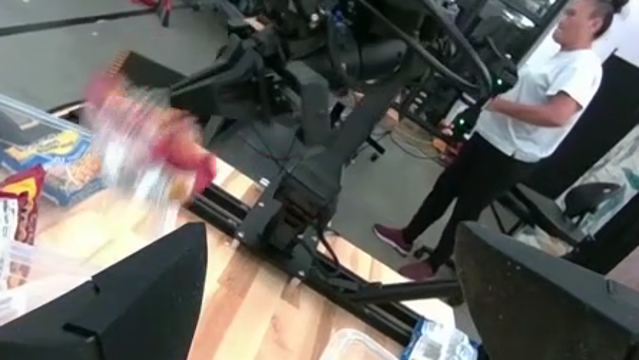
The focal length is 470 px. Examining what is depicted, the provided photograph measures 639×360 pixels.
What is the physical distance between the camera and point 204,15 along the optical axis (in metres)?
4.617

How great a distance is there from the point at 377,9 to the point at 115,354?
0.367m

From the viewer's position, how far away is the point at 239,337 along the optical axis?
58.6cm

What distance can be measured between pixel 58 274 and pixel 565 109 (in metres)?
2.119

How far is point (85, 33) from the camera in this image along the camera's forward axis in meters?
2.871

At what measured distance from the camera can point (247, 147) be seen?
100.59 inches

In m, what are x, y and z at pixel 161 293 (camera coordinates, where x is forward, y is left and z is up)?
(0.077, 0.027, -0.019)

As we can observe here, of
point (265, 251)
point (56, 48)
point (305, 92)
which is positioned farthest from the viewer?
point (56, 48)

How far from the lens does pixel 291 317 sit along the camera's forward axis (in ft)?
2.176

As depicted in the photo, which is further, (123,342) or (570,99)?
(570,99)

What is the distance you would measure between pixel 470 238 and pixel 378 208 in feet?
9.870

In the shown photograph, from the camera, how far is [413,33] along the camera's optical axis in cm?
38.2

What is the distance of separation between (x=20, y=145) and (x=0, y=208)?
86 millimetres

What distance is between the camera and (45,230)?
536 millimetres

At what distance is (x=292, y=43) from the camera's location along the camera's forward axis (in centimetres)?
39.1

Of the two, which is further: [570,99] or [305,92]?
[570,99]

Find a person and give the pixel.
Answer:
(529, 116)

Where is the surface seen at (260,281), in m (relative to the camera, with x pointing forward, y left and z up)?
(0.687, 0.089, -0.150)
